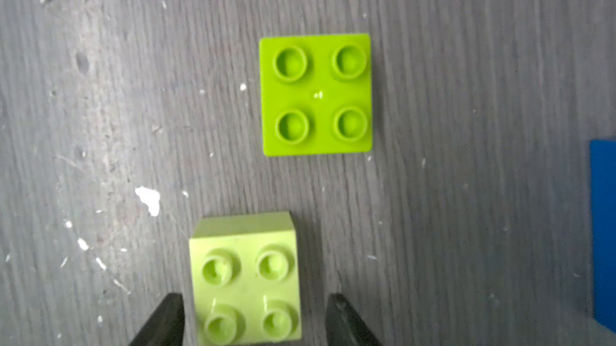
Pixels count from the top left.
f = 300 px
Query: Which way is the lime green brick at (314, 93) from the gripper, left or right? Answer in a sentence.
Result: To line up with the lime green brick at (314, 93), the gripper must shift right.
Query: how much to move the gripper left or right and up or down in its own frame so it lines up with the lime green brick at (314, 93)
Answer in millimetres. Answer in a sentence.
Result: It's 13 mm to the right and 61 mm up in the gripper's frame.
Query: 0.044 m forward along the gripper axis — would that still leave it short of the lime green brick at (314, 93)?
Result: Nope
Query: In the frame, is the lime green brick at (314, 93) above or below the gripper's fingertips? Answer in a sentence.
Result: In the frame, the lime green brick at (314, 93) is above the gripper's fingertips.
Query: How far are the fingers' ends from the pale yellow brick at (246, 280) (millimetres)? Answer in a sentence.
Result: From the fingertips, the distance to the pale yellow brick at (246, 280) comes to 16 mm.
